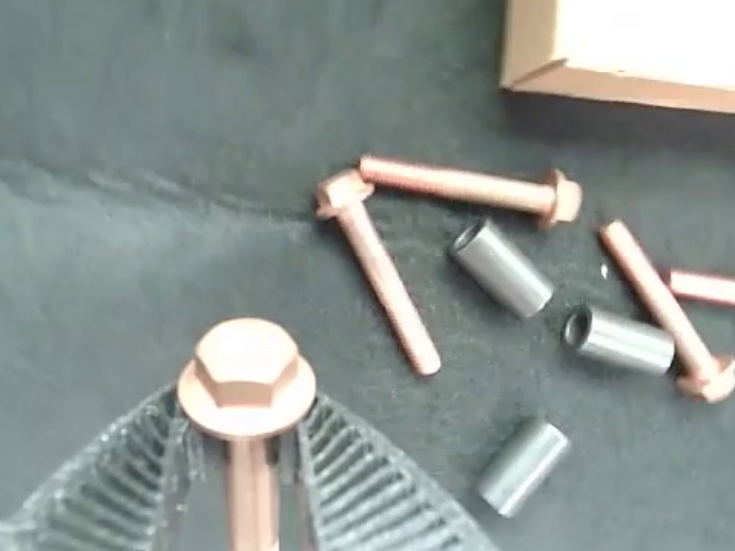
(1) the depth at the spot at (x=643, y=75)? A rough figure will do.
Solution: approximately 206 mm
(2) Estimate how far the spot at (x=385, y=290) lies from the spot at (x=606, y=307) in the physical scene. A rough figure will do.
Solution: approximately 82 mm
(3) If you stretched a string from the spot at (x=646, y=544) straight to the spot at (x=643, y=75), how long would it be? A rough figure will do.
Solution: approximately 166 mm
